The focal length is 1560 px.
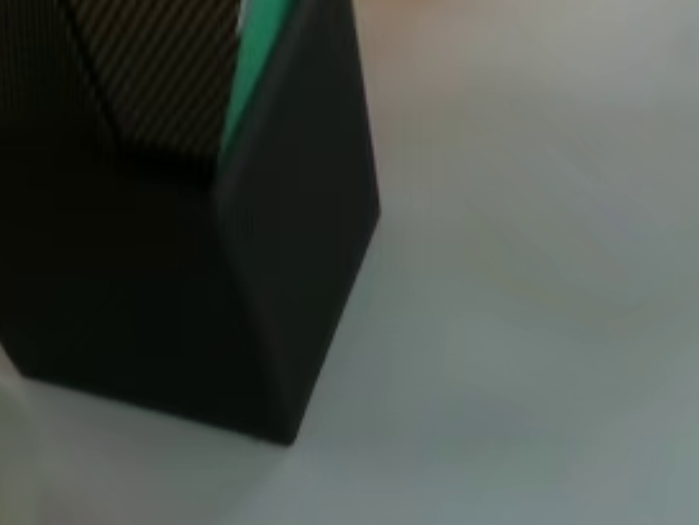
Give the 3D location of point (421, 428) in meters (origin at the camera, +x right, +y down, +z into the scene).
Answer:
(0.017, 0.039, 0.367)

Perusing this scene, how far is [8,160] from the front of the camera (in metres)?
0.288

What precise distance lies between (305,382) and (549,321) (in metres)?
0.062

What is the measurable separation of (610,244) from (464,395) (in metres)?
0.056

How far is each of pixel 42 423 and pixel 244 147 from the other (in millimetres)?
122

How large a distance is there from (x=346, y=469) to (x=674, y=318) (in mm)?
88

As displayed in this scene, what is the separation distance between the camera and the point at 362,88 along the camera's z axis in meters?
0.350

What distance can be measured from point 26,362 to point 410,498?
0.096 meters

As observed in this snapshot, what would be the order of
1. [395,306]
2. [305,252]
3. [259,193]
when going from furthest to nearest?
[395,306] > [305,252] > [259,193]

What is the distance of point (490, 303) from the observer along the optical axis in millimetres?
383

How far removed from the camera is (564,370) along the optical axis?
1.219 feet

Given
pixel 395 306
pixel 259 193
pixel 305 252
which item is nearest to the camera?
pixel 259 193

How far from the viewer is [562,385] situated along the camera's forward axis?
1.213 feet

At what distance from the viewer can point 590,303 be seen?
14.98 inches

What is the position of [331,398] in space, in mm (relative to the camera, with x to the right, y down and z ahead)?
(-4, 32, 373)

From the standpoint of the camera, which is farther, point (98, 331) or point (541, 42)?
point (541, 42)

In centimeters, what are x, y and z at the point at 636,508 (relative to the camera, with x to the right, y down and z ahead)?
(6.6, 5.6, 35.2)

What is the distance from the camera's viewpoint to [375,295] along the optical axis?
1.269ft

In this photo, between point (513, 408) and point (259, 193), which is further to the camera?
point (513, 408)

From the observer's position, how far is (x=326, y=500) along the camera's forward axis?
1.178 feet

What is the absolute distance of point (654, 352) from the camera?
1.221 ft

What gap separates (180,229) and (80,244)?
2.8 centimetres

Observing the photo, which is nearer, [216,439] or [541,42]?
[216,439]
